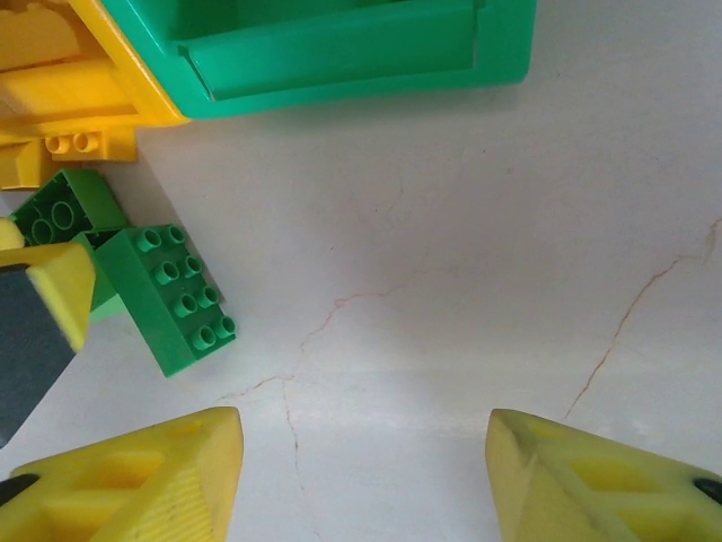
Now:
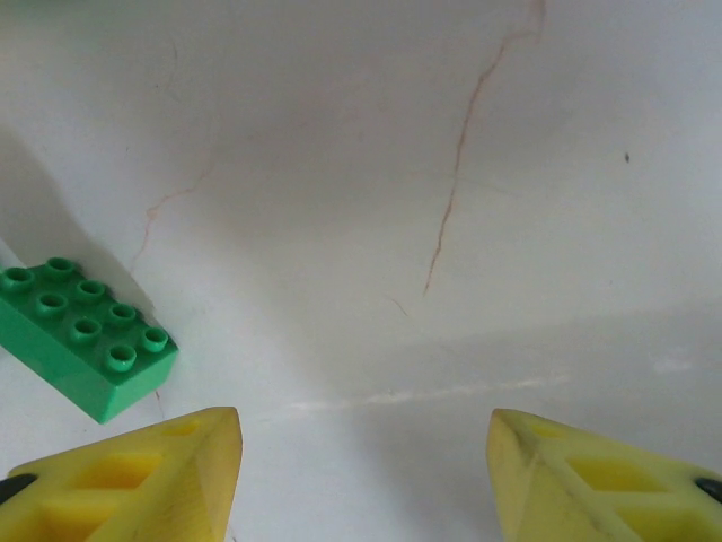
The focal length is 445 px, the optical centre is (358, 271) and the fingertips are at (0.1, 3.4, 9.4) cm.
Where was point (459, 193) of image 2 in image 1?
[614, 352]
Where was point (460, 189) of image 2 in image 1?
[616, 349]
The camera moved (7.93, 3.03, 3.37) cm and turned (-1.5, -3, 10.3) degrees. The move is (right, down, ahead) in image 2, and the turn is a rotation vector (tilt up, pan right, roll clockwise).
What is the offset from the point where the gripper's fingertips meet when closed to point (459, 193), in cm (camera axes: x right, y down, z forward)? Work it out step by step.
Same point in image 1: (614, 352)
Lens distortion: small
Corrected for the turn = (614, 352) rotated by (1.5, 3, -10.3) degrees = (655, 292)
Disparity in x = 655 - 459 = 196 px
Pixels from centre = 655 - 358 = 297 px
Depth = (focal length · move right - pixels from centre · move ahead) / disparity = (445 · 7.93 - 297 · 3.37) / 196 = (3528.85 - 1000.89) / 196 = 2527.96 / 196 = 12.9 cm
Right of the camera = (x - centre x) · depth / focal length = (459 - 358) · 12.9 / 445 = 2.9 cm
Down from the camera = (y - centre y) · depth / focal length = (193 - 271) · 12.9 / 445 = -2.3 cm
Offset = (right, down, depth) - fingertips = (2.9, -2.3, 12.9) - (0.1, 3.4, 9.4) = (2.8, -5.7, 3.5) cm
If I closed now, would that point be between the fingertips? no
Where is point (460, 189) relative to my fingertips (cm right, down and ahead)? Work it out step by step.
Same point in image 1: (616, 349)
Lens distortion: small
Corrected for the turn = (616, 349) rotated by (1.5, 3, -10.3) degrees = (656, 289)
Disparity in x = 656 - 460 = 196 px
Pixels from centre = 656 - 358 = 298 px
Depth = (focal length · move right - pixels from centre · move ahead) / disparity = (445 · 7.93 - 298 · 3.37) / 196 = (3528.85 - 1004.26) / 196 = 2524.59 / 196 = 12.9 cm
Right of the camera = (x - centre x) · depth / focal length = (460 - 358) · 12.9 / 445 = 3.0 cm
Down from the camera = (y - centre y) · depth / focal length = (189 - 271) · 12.9 / 445 = -2.4 cm
Offset = (right, down, depth) - fingertips = (3.0, -2.4, 12.9) - (0.1, 3.4, 9.4) = (2.9, -5.8, 3.5) cm
If I closed now, would that point be between the fingertips? no
